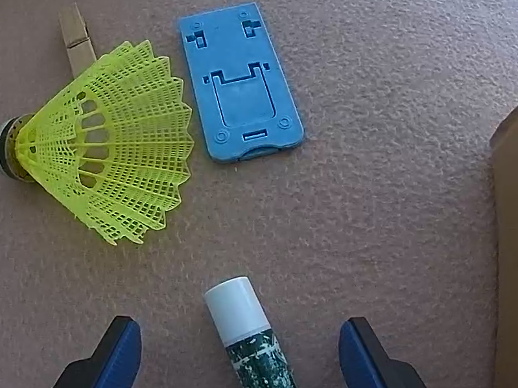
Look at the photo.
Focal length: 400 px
Input: To crop away whatever lies beyond the yellow shuttlecock, on the side opposite the white cap at pixel (237,313), which edge of the image would you trim, right or left?
Options: right | left
Output: left
Input: Suppose the image is mirrored top-to-bottom; is the yellow shuttlecock then positioned higher in it than the white cap at pixel (237,313)?
Options: no | yes
Output: no
Input: If this photo were mirrored left to right, would the yellow shuttlecock end up on the left half?
Options: yes | no
Output: no
Input: Is it a mistake to think the yellow shuttlecock is smaller in real life than the white cap at pixel (237,313)?
Options: no | yes
Output: yes
